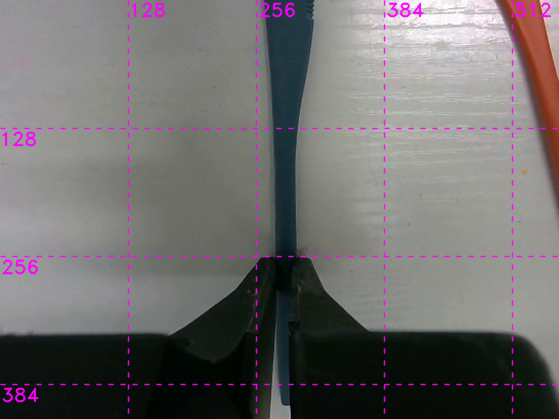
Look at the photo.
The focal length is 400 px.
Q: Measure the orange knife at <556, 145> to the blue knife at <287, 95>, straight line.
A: 87 millimetres
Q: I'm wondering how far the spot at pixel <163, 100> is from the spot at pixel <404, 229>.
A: 91 millimetres
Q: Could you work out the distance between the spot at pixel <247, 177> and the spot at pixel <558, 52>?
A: 101 millimetres
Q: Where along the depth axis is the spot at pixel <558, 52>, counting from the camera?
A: 112 millimetres
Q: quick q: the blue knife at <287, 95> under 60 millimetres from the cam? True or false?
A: false
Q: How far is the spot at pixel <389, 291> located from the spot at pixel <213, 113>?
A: 90 millimetres
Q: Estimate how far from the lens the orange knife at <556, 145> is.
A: 122 millimetres
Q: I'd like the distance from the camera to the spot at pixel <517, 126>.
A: 121 millimetres
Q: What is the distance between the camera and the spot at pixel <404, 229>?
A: 138 millimetres
